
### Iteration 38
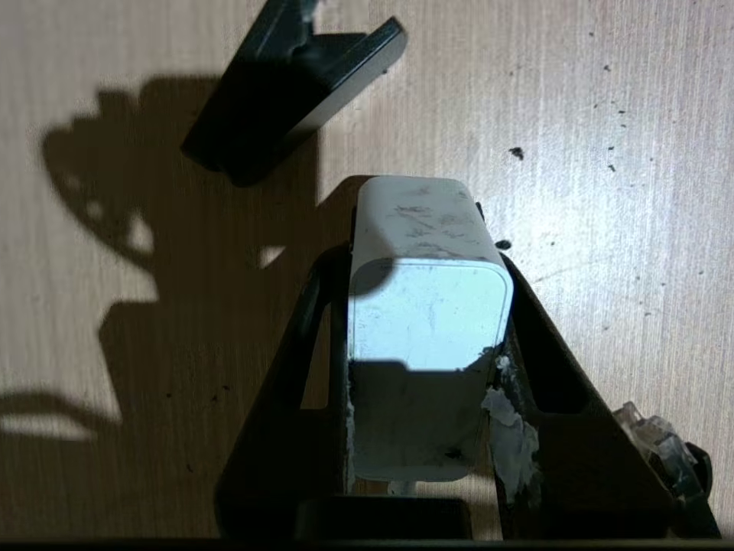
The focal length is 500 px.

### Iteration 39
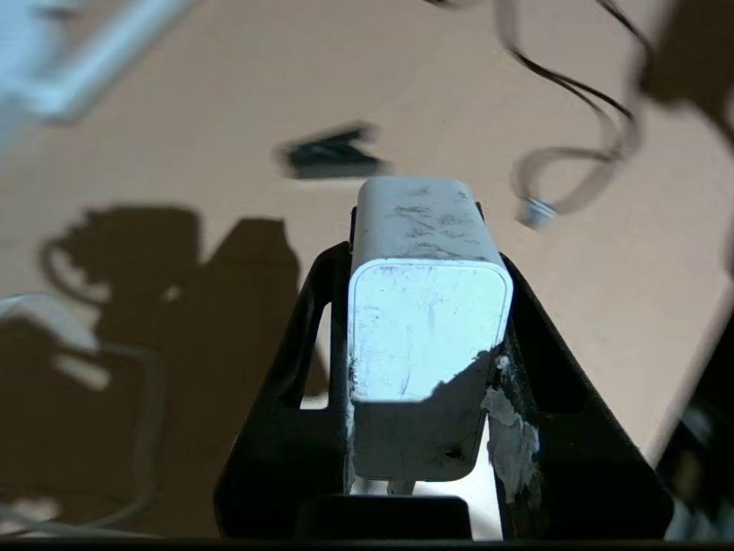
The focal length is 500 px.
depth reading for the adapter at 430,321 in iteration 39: 3.5 inches

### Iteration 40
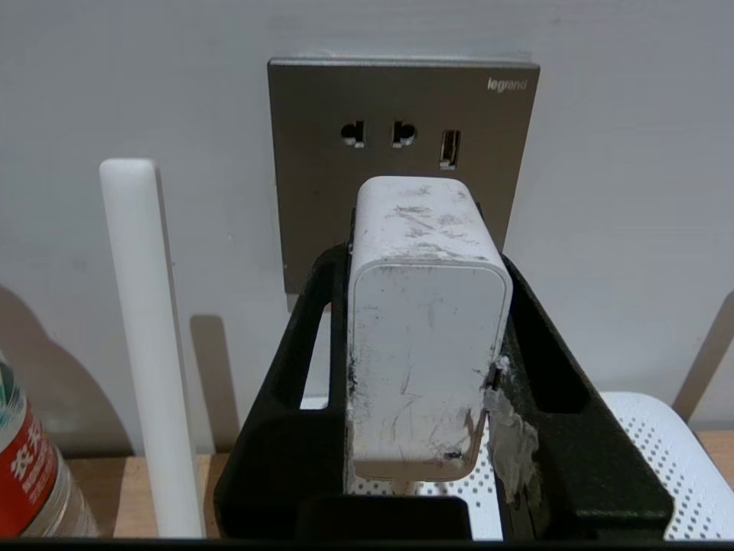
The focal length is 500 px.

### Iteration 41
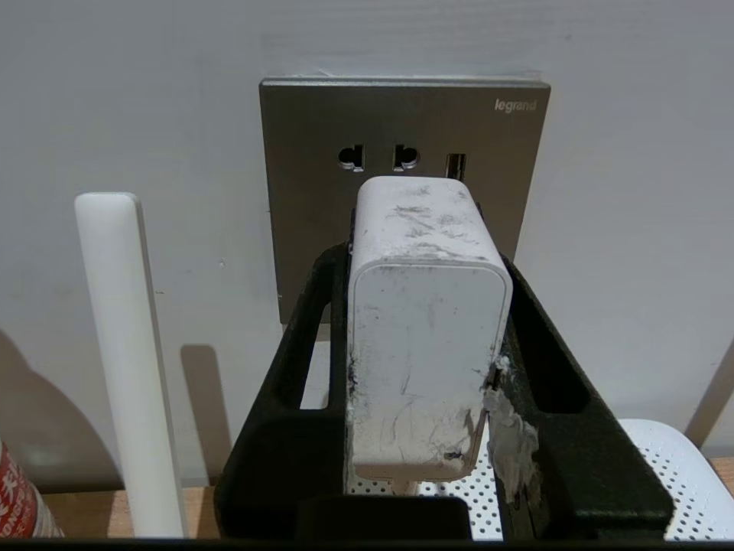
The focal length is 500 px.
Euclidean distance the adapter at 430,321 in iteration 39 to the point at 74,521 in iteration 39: 11.1 inches
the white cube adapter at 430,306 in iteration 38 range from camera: 3.6 inches
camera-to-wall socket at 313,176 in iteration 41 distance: 6.4 inches
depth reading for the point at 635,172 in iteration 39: 14.1 inches
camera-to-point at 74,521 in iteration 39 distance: 10.7 inches
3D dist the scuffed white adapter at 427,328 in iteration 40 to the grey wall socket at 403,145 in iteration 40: 3.9 inches
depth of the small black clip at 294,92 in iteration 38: 4.5 inches
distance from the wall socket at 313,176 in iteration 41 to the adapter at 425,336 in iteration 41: 3.5 inches
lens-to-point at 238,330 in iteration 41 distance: 8.0 inches
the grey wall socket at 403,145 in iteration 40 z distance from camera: 6.9 inches
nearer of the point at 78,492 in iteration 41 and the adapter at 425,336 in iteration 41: the adapter at 425,336 in iteration 41
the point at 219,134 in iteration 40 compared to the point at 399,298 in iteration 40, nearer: the point at 399,298 in iteration 40
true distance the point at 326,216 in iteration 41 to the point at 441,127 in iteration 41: 1.9 inches
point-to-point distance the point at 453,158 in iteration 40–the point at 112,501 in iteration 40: 8.6 inches
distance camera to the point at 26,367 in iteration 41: 8.0 inches
